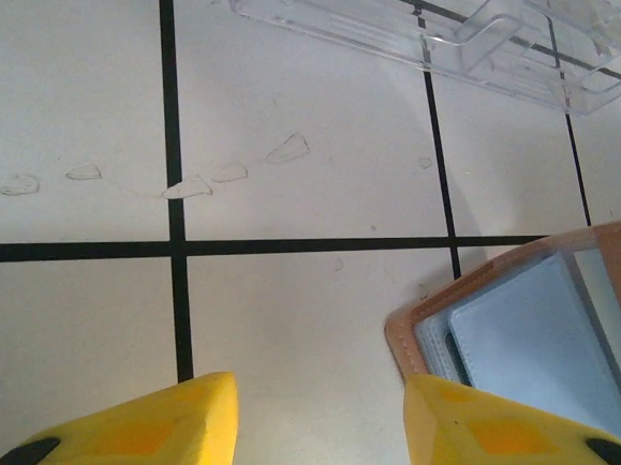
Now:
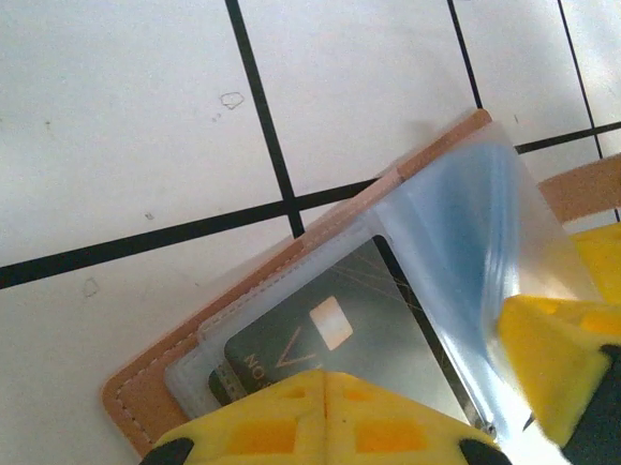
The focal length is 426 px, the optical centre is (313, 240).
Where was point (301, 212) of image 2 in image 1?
[459, 248]
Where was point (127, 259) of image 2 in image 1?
[359, 252]
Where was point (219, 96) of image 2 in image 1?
[418, 159]
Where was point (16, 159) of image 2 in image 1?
[313, 176]
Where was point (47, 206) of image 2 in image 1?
[324, 208]
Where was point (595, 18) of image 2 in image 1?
out of view
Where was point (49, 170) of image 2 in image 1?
[328, 187]
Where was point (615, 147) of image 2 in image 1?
out of view
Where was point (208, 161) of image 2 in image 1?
[408, 200]
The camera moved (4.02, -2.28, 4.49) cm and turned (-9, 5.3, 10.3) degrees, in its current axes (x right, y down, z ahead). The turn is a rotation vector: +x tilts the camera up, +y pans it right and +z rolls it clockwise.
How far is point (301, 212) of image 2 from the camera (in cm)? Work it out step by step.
In image 1: (459, 248)
Lens distortion: small
Corrected for the turn = (459, 248) rotated by (9, -5.3, -10.3) degrees = (411, 159)
Disparity in x = 411 - 301 = 110 px
Pixels from centre = 411 - 313 = 98 px
Depth = (focal length * move right - pixels from centre * move ahead) / disparity = (426 * 4.02 - 98 * 4.49) / 110 = (1712.52 - 440.02) / 110 = 1272.5 / 110 = 11.6 cm
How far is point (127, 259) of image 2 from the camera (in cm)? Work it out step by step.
In image 1: (359, 252)
Lens distortion: small
Corrected for the turn = (359, 252) rotated by (9, -5.3, -10.3) degrees = (315, 180)
Disparity in x = 315 - 127 = 188 px
Pixels from centre = 315 - 313 = 2 px
Depth = (focal length * move right - pixels from centre * move ahead) / disparity = (426 * 4.02 - 2 * 4.49) / 188 = (1712.52 - 8.98) / 188 = 1703.54 / 188 = 9.1 cm
